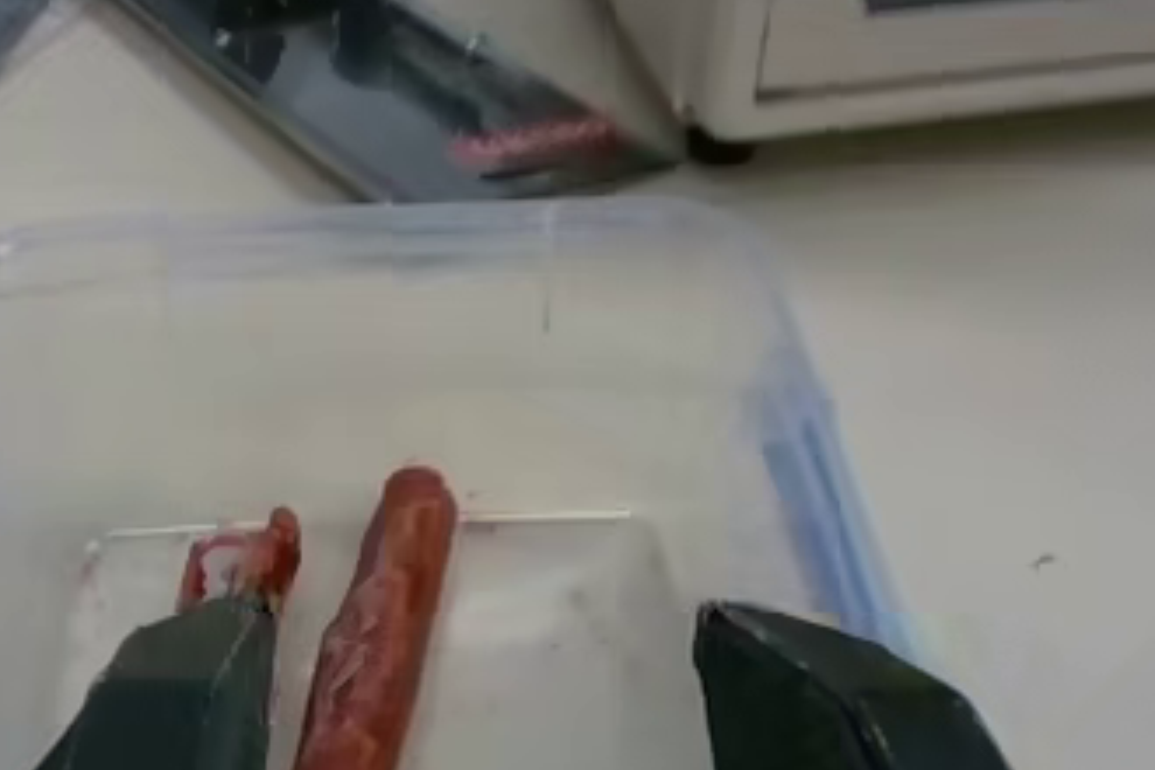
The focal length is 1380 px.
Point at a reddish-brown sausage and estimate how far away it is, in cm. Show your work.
Pixel: (362, 666)
Endpoints: (311, 675), (416, 702)
Apparent span = sqrt((416 - 311)^2 + (702 - 675)^2) = 108 px
Real span ≈ 1.8 cm
Distance = focal length * real span / apparent span = 1380 * 1.8 / 108 = 23.0 cm
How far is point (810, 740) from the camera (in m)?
0.076
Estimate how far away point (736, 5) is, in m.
0.304
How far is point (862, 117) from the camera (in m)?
0.314
